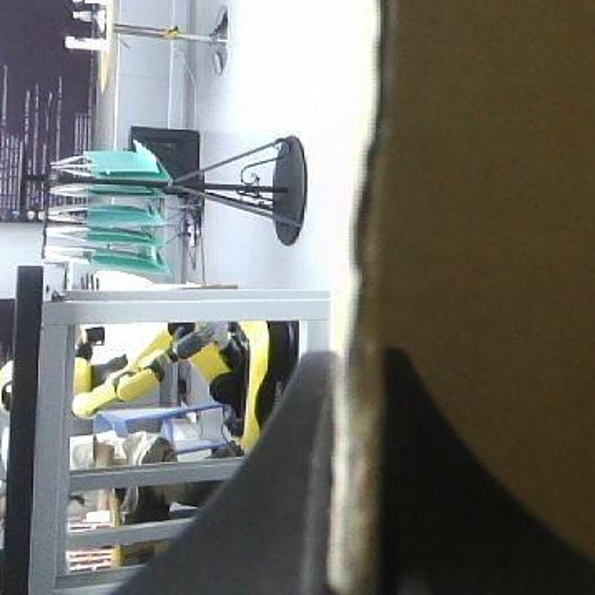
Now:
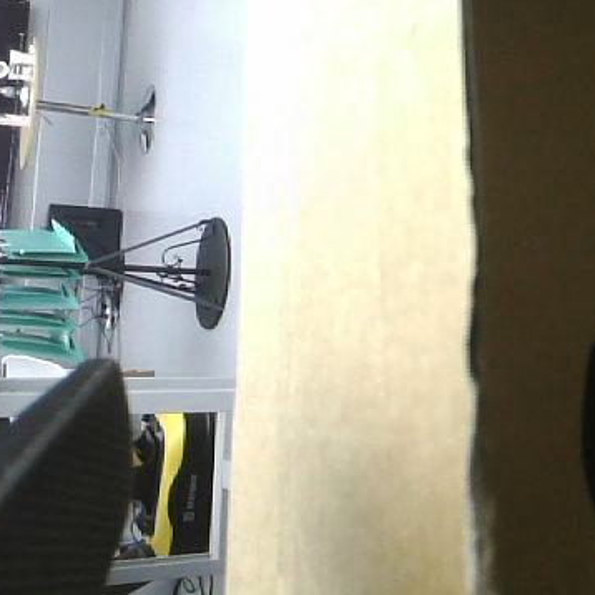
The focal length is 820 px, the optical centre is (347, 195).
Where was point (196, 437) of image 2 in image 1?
[280, 345]
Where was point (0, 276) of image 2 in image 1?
[89, 195]
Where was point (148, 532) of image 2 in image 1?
[238, 434]
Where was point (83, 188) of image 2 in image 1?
[162, 110]
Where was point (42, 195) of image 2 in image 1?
[123, 117]
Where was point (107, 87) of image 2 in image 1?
[180, 9]
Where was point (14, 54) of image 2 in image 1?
out of view
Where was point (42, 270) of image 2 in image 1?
[127, 189]
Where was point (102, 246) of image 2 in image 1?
[181, 166]
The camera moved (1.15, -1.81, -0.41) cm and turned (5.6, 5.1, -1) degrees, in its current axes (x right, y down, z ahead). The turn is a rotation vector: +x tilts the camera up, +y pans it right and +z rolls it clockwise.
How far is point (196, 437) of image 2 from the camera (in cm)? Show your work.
Same point in image 1: (280, 345)
Lens distortion: small
Corrected for the turn = (280, 345) rotated by (-5.6, -5.1, 1) degrees = (200, 430)
Shift in y = 430 - 437 = -7 px, too small to triangulate
Depth by eye: about 449.3 cm
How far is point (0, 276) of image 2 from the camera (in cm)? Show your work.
Same point in image 1: (89, 195)
Lens distortion: small
Corrected for the turn = (89, 195) rotated by (-5.6, -5.1, 1) degrees = (4, 271)
Shift in y = 271 - 276 = -5 px, too small to triangulate
Depth by eye: about 425.3 cm
